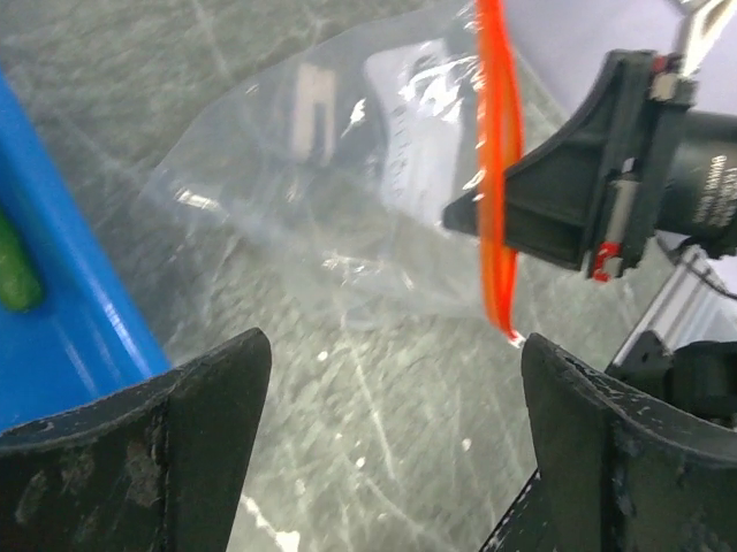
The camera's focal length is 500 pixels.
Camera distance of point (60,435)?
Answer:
75 millimetres
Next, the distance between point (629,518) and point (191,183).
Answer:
431 millimetres
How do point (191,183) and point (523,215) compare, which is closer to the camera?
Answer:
point (523,215)
